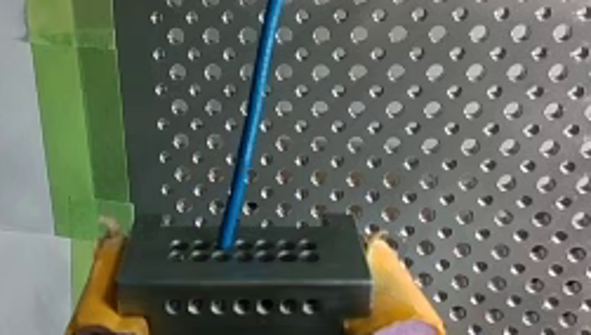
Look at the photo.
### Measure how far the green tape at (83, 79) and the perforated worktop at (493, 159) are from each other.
~0.232 metres

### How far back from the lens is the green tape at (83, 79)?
About 0.397 metres.

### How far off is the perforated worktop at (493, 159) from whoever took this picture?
Close to 0.394 metres.

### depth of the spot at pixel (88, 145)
Around 0.409 metres.

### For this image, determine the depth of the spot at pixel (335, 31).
Maybe 0.379 metres.

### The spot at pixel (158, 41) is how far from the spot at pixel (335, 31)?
Straight line: 0.097 metres.

